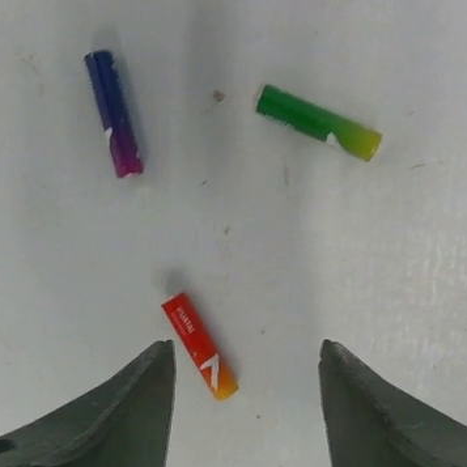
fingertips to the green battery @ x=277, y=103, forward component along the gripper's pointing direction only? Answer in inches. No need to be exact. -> 3 in.
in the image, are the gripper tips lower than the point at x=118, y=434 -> No.
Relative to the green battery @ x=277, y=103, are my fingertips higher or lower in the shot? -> Lower.
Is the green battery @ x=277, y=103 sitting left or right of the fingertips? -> Right.
